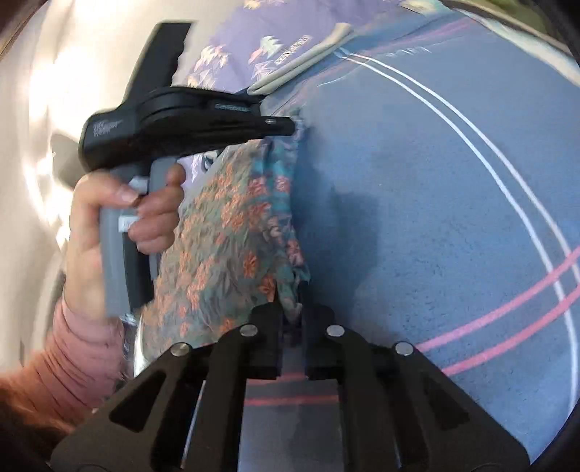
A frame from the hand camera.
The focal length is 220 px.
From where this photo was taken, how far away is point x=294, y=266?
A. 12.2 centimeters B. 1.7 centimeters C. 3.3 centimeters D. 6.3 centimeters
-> A. 12.2 centimeters
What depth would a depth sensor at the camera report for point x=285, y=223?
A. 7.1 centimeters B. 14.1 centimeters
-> B. 14.1 centimeters
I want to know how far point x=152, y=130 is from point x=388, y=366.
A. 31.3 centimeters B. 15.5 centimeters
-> B. 15.5 centimeters
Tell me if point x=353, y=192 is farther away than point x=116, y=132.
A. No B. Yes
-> B. Yes
